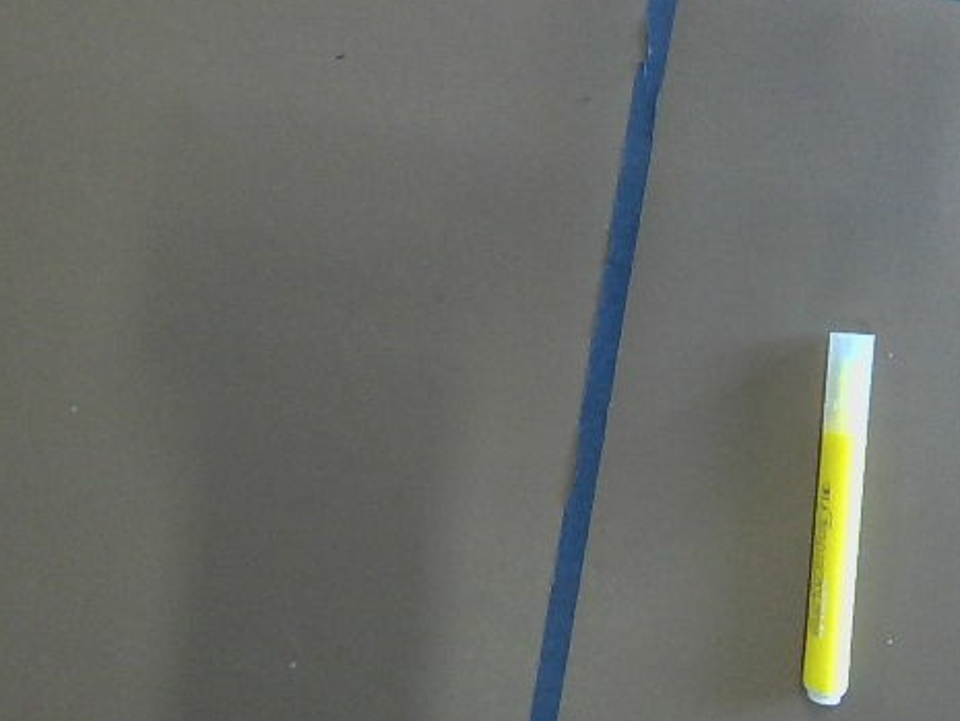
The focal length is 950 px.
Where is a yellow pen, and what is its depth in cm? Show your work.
Position in the image: (849, 362)
Endpoints: (823, 702), (851, 334)
Size in pixels = √((851 - 823)² + (702 - 334)²) = 369 px
Real size ≈ 13.3 cm
Depth = focal length · real size / size in pixels = 950 · 13.3 / 369 = 34.2 cm
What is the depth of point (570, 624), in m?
0.348
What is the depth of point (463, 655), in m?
0.347
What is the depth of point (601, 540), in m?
0.346
